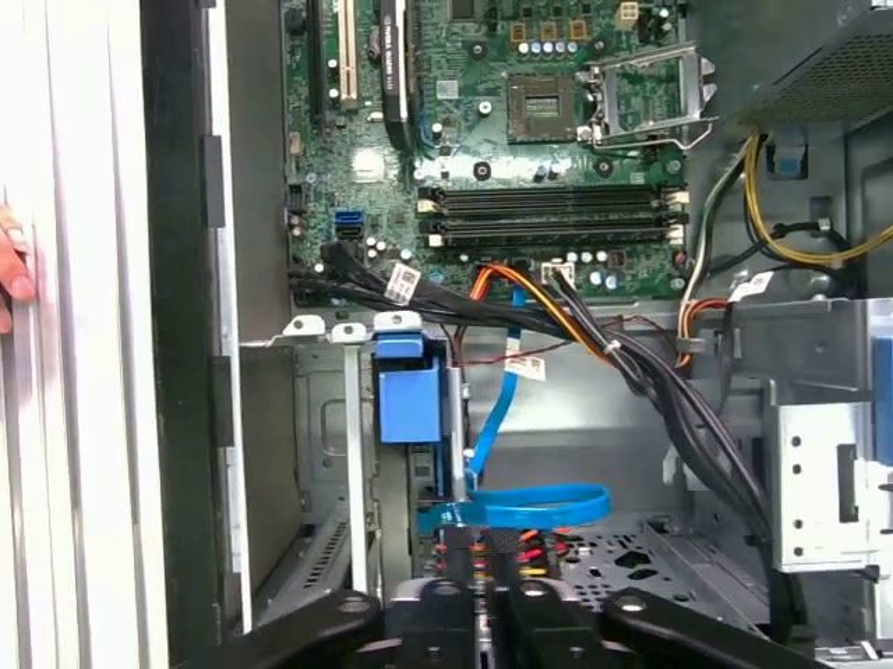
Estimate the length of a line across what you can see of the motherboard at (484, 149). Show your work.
Actual size ≈ 24.1 cm
Opposite edges: (289, 149), (681, 149)
Size in pixels = 681 - 289 = 392 px
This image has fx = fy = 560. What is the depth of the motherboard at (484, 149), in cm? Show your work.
Distance from the camera = focal length * actual size / size in pixels = 560 * 24.1 / 392 = 34.4 cm
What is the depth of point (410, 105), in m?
0.284
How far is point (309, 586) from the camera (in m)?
0.254
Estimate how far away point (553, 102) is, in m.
0.339
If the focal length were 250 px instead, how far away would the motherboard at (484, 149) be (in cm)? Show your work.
Distance from the camera = focal length * actual size / size in pixels = 250 * 24.1 / 392 = 15.4 cm
